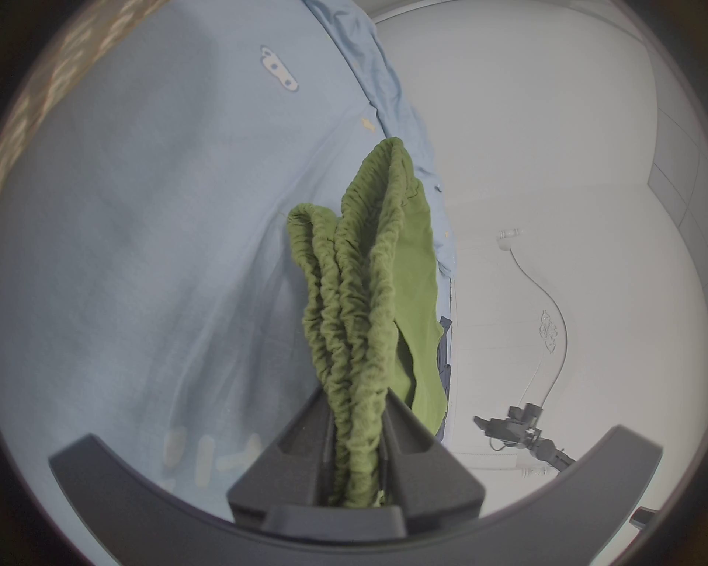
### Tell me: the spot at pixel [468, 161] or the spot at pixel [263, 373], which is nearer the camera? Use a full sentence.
Comparing the spot at pixel [468, 161] and the spot at pixel [263, 373], the smaller distance from the camera belongs to the spot at pixel [263, 373].

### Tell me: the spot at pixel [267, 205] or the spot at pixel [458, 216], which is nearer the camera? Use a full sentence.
Comparing the spot at pixel [267, 205] and the spot at pixel [458, 216], the smaller distance from the camera belongs to the spot at pixel [267, 205].

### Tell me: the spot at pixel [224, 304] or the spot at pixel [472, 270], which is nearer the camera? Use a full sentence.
Comparing the spot at pixel [224, 304] and the spot at pixel [472, 270], the smaller distance from the camera belongs to the spot at pixel [224, 304].

